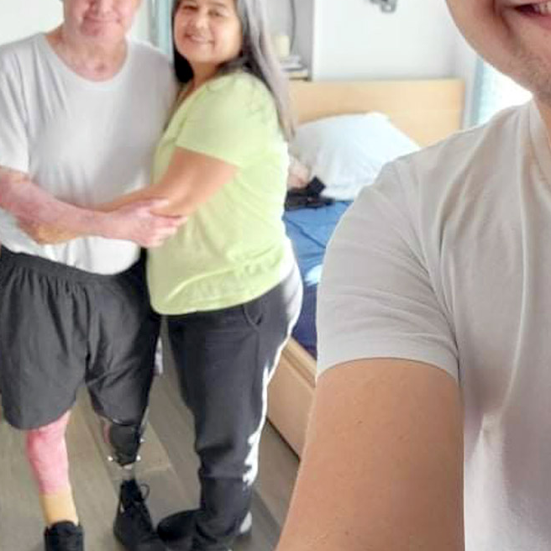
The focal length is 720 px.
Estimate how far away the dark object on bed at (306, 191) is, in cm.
331.8
